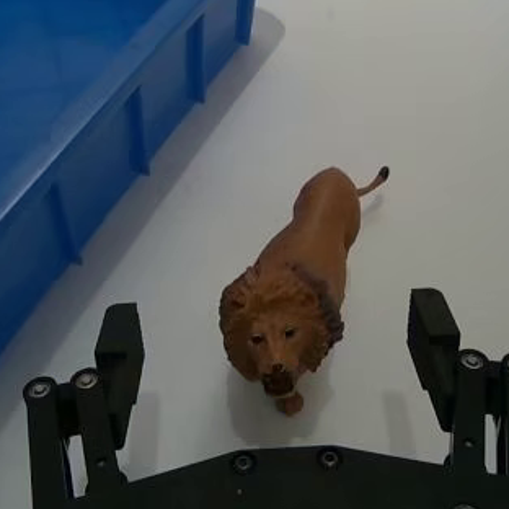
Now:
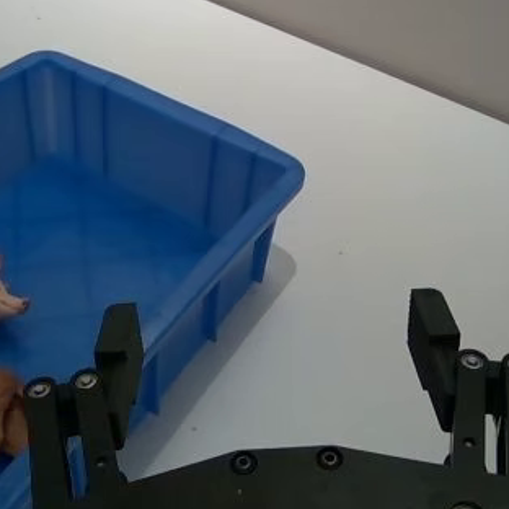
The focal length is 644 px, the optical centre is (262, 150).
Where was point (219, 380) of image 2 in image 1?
[210, 140]
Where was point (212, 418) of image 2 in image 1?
[207, 175]
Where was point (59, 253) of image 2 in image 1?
[21, 30]
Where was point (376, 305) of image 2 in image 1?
[372, 61]
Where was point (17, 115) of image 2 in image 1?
out of view
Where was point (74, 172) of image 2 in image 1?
out of view
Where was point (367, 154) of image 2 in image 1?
out of view
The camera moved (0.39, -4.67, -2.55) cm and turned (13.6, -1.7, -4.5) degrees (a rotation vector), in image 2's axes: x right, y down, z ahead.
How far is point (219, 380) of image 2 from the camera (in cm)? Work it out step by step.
Same point in image 1: (210, 140)
Lens distortion: small
With the camera's turn undone = (210, 140) rotated by (-13.6, 1.7, 4.5) degrees = (223, 292)
Parallax in y = 292 − 380 = -88 px
Pixels from centre = 292 − 150 = 142 px
Depth = (focal length × move down − pixels from centre × move ahead) / parallax = (644 × (-4.67) − 142 × (-2.55)) / (-88) = (-3007.48 − (-362.1)) / (-88) = -2645.38 / (-88) = 30.1 cm
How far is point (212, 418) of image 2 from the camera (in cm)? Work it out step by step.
Same point in image 1: (207, 175)
Lens distortion: small
With the camera's turn undone = (207, 175) rotated by (-13.6, 1.7, 4.5) degrees = (217, 328)
Parallax in y = 328 − 418 = -90 px
Pixels from centre = 328 − 150 = 178 px
Depth = (focal length × move down − pixels from centre × move ahead) / parallax = (644 × (-4.67) − 178 × (-2.55)) / (-90) = (-3007.48 − (-453.9)) / (-90) = -2553.58 / (-90) = 28.4 cm
